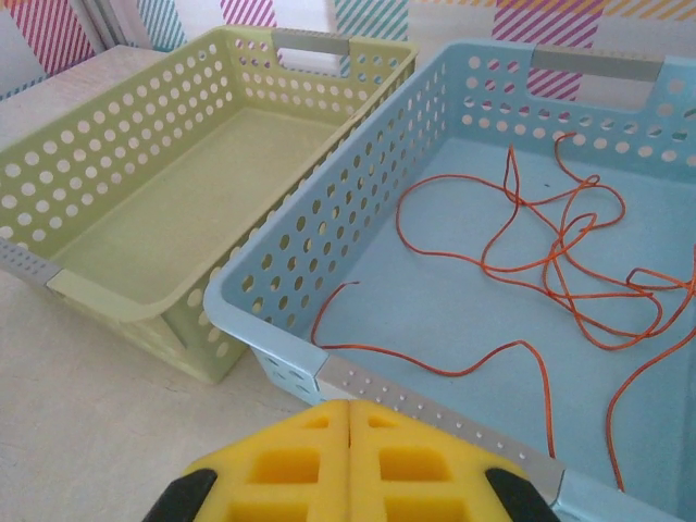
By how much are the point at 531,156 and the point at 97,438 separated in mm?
358

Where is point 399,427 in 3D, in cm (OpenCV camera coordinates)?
(1.0, 3.0, 7.7)

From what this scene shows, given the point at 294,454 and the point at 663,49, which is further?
the point at 663,49

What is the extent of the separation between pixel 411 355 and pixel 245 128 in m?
0.297

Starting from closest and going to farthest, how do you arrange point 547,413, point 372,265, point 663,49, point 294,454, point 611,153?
point 294,454
point 547,413
point 372,265
point 611,153
point 663,49

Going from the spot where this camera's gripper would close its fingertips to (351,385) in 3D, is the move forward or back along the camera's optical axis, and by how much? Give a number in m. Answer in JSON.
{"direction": "forward", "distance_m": 0.050}

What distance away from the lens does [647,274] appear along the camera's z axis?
0.255 m

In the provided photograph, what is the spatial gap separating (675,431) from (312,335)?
0.603ft

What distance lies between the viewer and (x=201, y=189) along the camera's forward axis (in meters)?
0.366

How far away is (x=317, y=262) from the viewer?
0.248 meters

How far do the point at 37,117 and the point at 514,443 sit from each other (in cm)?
60.3

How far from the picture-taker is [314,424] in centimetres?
8.0

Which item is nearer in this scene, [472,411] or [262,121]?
[472,411]

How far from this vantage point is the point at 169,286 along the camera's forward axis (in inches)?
11.60

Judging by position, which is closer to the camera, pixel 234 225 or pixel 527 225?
pixel 527 225

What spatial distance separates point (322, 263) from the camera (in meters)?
0.251

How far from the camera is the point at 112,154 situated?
34.7 cm

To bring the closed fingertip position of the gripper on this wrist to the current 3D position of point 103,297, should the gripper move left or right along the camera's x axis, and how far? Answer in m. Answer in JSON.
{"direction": "left", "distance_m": 0.104}

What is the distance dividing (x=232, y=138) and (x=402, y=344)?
0.280 m

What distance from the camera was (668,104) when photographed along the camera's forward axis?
0.911 ft

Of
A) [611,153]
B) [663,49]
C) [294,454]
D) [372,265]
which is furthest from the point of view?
[663,49]

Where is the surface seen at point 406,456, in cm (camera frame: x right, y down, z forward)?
(1.1, 3.3, 7.1)

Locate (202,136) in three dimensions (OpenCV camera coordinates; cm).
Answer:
(-13.8, -12.4, 41.9)

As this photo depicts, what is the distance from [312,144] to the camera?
0.396m

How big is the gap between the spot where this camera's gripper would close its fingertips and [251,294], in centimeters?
11.8

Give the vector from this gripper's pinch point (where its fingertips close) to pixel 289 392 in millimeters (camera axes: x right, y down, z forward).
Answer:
(-30, 33, 133)

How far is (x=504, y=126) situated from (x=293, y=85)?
0.646 feet
